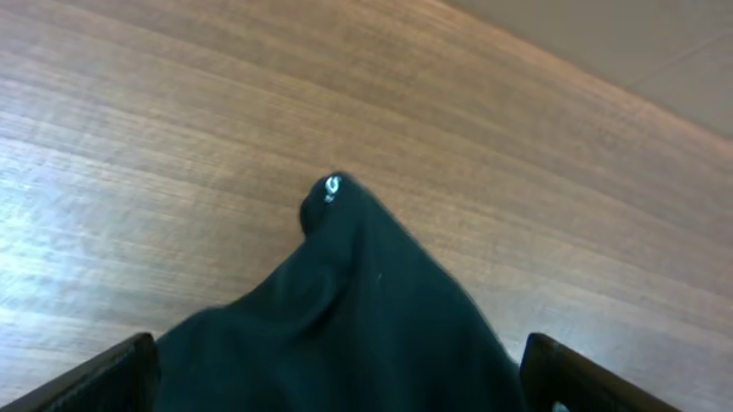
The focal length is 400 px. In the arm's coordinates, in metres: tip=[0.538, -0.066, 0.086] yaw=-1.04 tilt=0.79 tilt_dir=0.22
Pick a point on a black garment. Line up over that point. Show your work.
Black garment: at (356, 346)
Going straight down, the gripper lands at: (280, 341)
Offset right in the picture ≈ 0.036 m
Offset up in the picture ≈ -0.002 m
Picture right, in the arm's axes = (cos(yaw), sin(yaw)) = (cos(-1.04), sin(-1.04)) = (0.506, -0.862)
Picture up, in the arm's axes = (-sin(yaw), cos(yaw)) = (0.862, 0.506)
Move = offset right * picture right + offset up * picture up = 0.036 * (0.506, -0.862) + (-0.002) * (0.862, 0.506) = (0.016, -0.032) m
Goal = tip + move = (0.538, -0.066) + (0.016, -0.032) = (0.554, -0.098) m
Distance to move = sqrt(0.016^2 + (-0.032)^2) = 0.036 m
Lined up already (within 0.02 m)? 0.036 >= 0.02, so no
